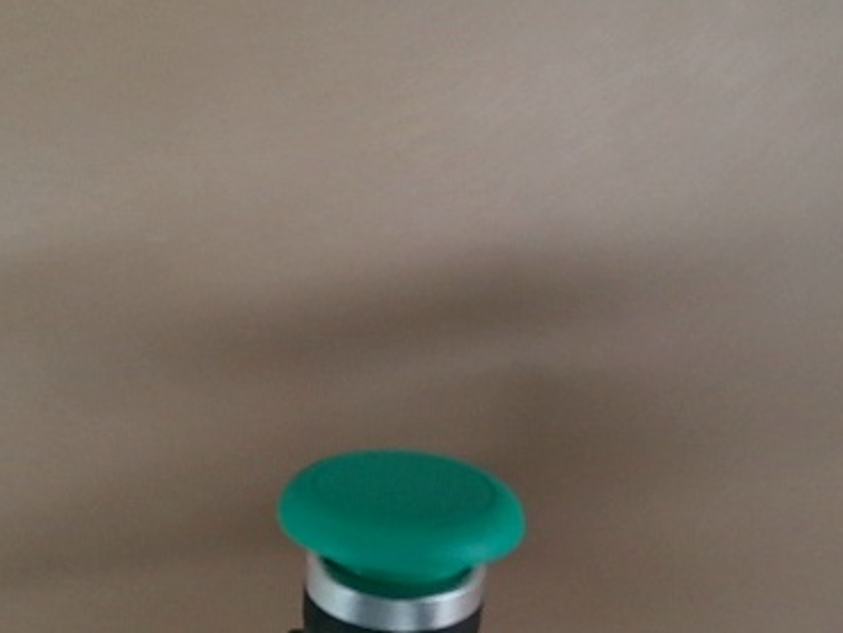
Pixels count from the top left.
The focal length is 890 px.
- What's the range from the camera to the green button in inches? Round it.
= 5
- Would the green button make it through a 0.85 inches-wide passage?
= no
